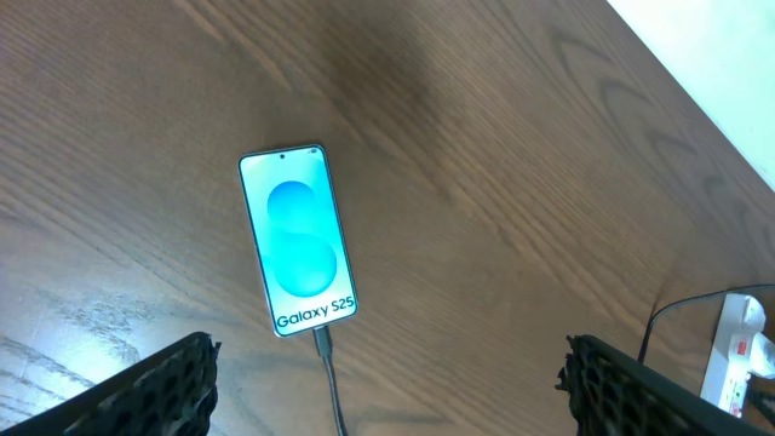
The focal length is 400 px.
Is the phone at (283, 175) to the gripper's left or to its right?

left

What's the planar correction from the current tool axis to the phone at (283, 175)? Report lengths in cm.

8.4 cm to the left, 3.3 cm down

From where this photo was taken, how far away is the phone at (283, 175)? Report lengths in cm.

31.1 cm

